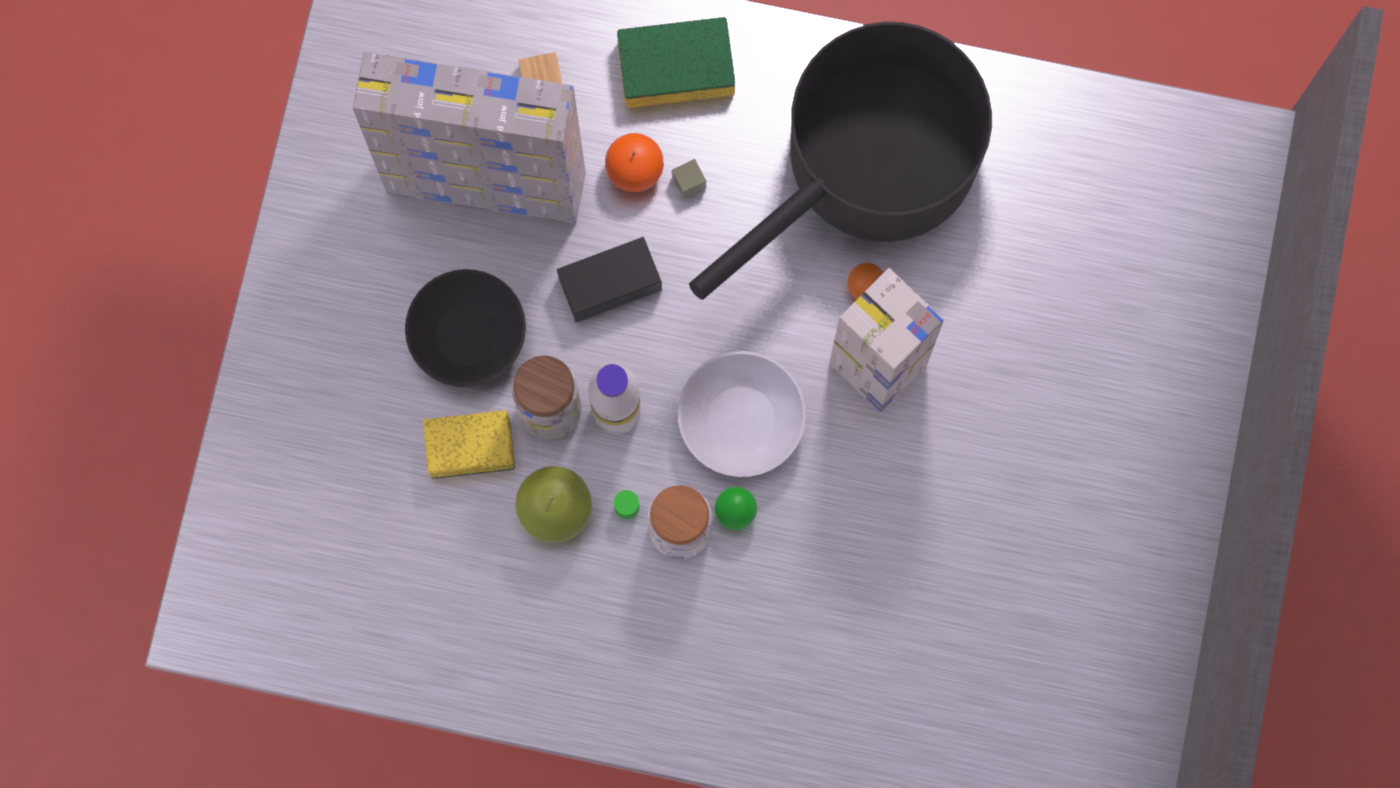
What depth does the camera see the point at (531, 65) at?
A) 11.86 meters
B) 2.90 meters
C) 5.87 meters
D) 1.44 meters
B
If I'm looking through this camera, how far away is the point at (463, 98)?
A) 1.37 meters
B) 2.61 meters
B
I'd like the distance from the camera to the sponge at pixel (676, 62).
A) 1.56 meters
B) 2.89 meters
B
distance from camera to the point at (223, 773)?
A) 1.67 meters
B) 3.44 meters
B
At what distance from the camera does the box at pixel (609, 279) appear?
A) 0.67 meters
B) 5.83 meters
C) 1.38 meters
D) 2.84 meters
D
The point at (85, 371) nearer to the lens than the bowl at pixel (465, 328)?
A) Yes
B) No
B
